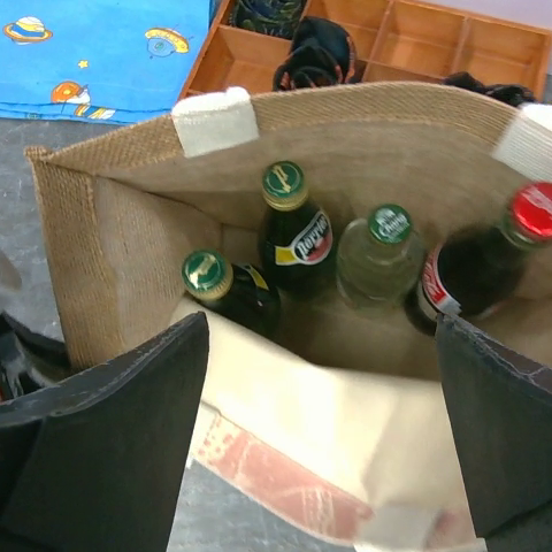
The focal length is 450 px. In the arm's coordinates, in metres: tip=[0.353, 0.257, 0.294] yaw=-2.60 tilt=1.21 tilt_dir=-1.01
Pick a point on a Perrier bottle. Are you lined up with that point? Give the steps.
Perrier bottle: at (297, 238)
Going straight down, the gripper lands at: (329, 372)
Gap right in the picture: about -0.023 m
Gap up in the picture: about 0.092 m
Picture right, in the arm's axes = (cos(yaw), sin(yaw)) = (cos(-2.60), sin(-2.60)) = (-0.857, -0.516)
Picture up, in the arm's axes = (-sin(yaw), cos(yaw)) = (0.516, -0.857)
Move = gap right * picture right + gap up * picture up = -0.023 * (-0.857, -0.516) + 0.092 * (0.516, -0.857) = (0.067, -0.067) m
Target = tip + move = (0.353, 0.257) + (0.067, -0.067) = (0.420, 0.190) m
Length of the move = sqrt(0.067^2 + (-0.067)^2) = 0.095 m
Lined up (within 0.02 m)? 0.095 >= 0.02, so no
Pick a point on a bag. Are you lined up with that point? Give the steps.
Bag: at (324, 422)
Going straight down, the gripper lands at: (329, 372)
Gap right in the picture: about -0.004 m
Gap up in the picture: about -0.028 m
Picture right, in the arm's axes = (cos(yaw), sin(yaw)) = (cos(-2.60), sin(-2.60)) = (-0.857, -0.516)
Picture up, in the arm's axes = (-sin(yaw), cos(yaw)) = (0.516, -0.857)
Move = gap right * picture right + gap up * picture up = -0.004 * (-0.857, -0.516) + (-0.028) * (0.516, -0.857) = (-0.011, 0.026) m
Target = tip + move = (0.353, 0.257) + (-0.011, 0.026) = (0.342, 0.283) m
Length of the move = sqrt((-0.011)^2 + 0.026^2) = 0.028 m
Lined up (within 0.02 m)? 0.028 >= 0.02, so no
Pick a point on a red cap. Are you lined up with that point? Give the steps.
Red cap: at (542, 207)
Going straight down, the gripper lands at: (329, 372)
Gap right in the picture: about 0.094 m
Gap up in the picture: about 0.060 m
Picture right, in the arm's axes = (cos(yaw), sin(yaw)) = (cos(-2.60), sin(-2.60)) = (-0.857, -0.516)
Picture up, in the arm's axes = (-sin(yaw), cos(yaw)) = (0.516, -0.857)
Move = gap right * picture right + gap up * picture up = 0.094 * (-0.857, -0.516) + 0.060 * (0.516, -0.857) = (-0.050, -0.100) m
Target = tip + move = (0.353, 0.257) + (-0.050, -0.100) = (0.303, 0.157) m
Length of the move = sqrt((-0.050)^2 + (-0.100)^2) = 0.112 m
Lined up (within 0.02 m)? 0.112 >= 0.02, so no
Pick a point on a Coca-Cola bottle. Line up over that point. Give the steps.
Coca-Cola bottle: at (473, 273)
Going straight down, the gripper lands at: (329, 372)
Gap right in the picture: about 0.085 m
Gap up in the picture: about 0.056 m
Picture right, in the arm's axes = (cos(yaw), sin(yaw)) = (cos(-2.60), sin(-2.60)) = (-0.857, -0.516)
Picture up, in the arm's axes = (-sin(yaw), cos(yaw)) = (0.516, -0.857)
Move = gap right * picture right + gap up * picture up = 0.085 * (-0.857, -0.516) + 0.056 * (0.516, -0.857) = (-0.044, -0.092) m
Target = tip + move = (0.353, 0.257) + (-0.044, -0.092) = (0.309, 0.165) m
Length of the move = sqrt((-0.044)^2 + (-0.092)^2) = 0.102 m
Lined up before moving (within 0.02 m)? 0.102 >= 0.02, so no
